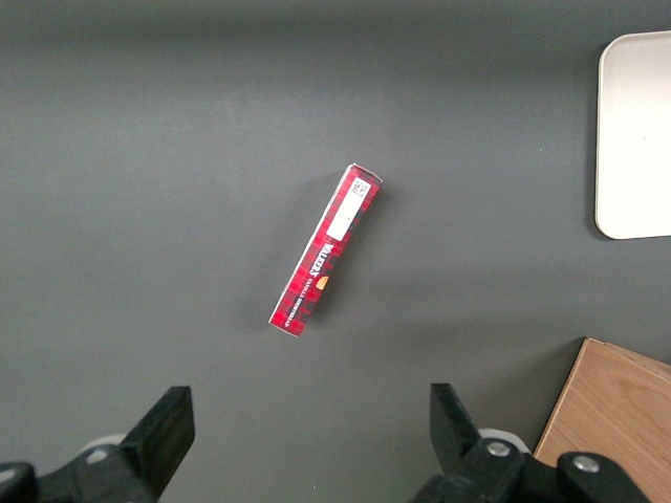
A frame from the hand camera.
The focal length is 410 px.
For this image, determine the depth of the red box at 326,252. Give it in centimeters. 48.4
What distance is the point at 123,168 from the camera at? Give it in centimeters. 54.3
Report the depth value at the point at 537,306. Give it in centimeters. 58.3
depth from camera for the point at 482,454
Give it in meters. 0.096
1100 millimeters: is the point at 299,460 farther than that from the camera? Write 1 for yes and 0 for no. 0
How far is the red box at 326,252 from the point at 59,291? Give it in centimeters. 39.1
